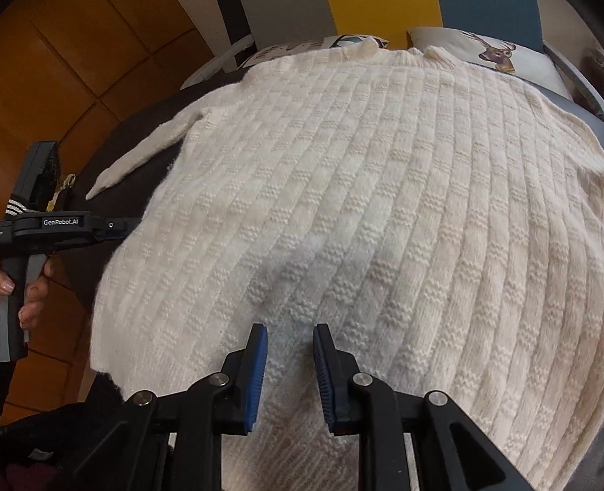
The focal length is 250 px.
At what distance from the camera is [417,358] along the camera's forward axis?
10.5cm

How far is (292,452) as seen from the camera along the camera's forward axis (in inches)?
3.96

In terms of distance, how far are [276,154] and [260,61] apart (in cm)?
70.4

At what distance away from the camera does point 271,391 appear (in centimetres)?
12.1

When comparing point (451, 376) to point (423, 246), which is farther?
point (423, 246)

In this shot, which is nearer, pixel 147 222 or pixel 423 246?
pixel 423 246

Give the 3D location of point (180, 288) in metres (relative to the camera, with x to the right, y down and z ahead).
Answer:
(-0.087, 0.030, 0.166)

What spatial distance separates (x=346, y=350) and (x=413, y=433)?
0.197 feet

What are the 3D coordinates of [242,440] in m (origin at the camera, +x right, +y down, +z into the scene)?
(-0.033, 0.112, 0.111)

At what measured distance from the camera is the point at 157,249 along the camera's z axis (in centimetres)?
19.7

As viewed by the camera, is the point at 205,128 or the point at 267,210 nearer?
the point at 267,210

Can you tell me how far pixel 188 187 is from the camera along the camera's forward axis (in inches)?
8.72

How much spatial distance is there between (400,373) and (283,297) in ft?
0.25

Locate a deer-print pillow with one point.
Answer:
(496, 52)

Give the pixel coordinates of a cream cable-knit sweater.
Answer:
(376,206)

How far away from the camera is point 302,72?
28.9 cm

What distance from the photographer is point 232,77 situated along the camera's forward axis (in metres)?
0.44

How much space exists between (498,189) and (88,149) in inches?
51.45

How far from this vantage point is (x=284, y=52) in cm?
64.7
